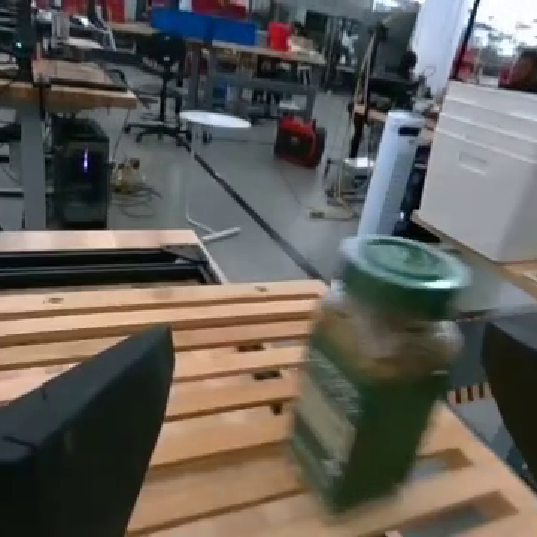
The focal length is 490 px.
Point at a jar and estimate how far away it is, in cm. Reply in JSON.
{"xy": [381, 372], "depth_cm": 16.9}
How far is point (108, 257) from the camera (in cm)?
69.0
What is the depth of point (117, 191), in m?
2.902
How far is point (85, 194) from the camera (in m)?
2.391
